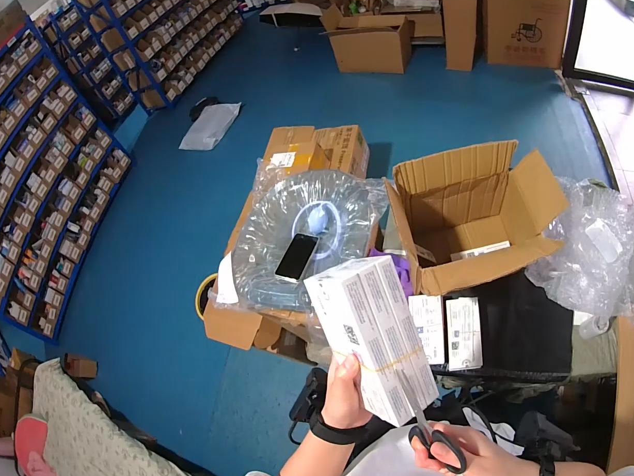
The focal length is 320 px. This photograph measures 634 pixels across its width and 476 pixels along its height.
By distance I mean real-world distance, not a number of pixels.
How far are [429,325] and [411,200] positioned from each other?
10.97 inches

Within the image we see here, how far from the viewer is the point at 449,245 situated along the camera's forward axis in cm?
75.6

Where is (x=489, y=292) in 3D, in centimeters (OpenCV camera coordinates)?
(40.5, 13.9, 67.2)

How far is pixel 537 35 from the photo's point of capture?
1.648m

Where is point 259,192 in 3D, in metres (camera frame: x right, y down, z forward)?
(-0.163, -0.125, 0.879)

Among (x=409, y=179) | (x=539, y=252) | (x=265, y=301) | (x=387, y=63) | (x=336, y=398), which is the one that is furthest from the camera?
(x=387, y=63)

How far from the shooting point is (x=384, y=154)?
79.80 inches

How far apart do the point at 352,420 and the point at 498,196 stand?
63.9 cm

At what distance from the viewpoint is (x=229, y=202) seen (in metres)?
2.176

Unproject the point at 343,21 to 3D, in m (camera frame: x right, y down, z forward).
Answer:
(0.179, -1.827, 2.243)

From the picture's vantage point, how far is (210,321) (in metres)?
1.071

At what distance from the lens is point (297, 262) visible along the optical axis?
81.8cm

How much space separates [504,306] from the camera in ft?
2.109

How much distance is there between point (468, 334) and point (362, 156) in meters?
1.082

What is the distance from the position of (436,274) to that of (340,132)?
1102mm

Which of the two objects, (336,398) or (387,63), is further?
(387,63)

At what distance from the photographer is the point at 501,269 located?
46.8cm

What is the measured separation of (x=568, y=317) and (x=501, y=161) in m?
0.422

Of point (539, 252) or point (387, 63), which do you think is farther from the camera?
point (387, 63)

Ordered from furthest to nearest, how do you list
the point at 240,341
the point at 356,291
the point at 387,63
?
the point at 387,63, the point at 240,341, the point at 356,291

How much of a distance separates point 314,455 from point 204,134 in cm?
248.2

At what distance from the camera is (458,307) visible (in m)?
0.638
